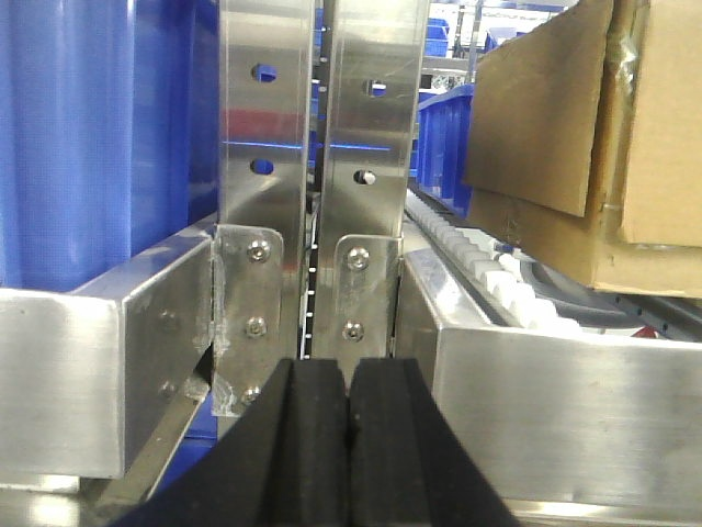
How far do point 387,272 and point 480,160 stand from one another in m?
0.345

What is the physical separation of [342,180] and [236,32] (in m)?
0.089

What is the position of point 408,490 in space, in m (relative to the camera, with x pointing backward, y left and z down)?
(-0.069, -0.009, 0.032)

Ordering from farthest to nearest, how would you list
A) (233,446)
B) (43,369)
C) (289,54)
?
(289,54), (43,369), (233,446)

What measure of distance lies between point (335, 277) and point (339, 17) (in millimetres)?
137

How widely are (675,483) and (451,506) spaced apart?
0.590 feet

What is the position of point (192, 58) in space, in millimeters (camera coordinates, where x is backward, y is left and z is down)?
(-352, 94, -116)

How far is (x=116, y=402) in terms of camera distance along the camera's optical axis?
19.0cm

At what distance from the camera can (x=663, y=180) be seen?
31.1 cm

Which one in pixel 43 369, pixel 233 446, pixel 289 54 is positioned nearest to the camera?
pixel 233 446

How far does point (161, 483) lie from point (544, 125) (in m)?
0.355

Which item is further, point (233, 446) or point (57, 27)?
point (57, 27)

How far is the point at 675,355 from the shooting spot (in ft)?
0.628

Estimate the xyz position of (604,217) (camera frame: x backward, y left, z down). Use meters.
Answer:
(-0.336, -0.164, -0.013)

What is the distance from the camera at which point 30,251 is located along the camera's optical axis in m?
0.217

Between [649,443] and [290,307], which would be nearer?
[649,443]

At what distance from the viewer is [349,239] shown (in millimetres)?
303

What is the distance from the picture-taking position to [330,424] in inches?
3.41

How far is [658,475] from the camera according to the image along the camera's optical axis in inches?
7.72

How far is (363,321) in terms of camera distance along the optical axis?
321 millimetres

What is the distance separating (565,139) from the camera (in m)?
0.378

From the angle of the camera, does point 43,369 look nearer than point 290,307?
Yes

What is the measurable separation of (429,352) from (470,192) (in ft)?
1.661
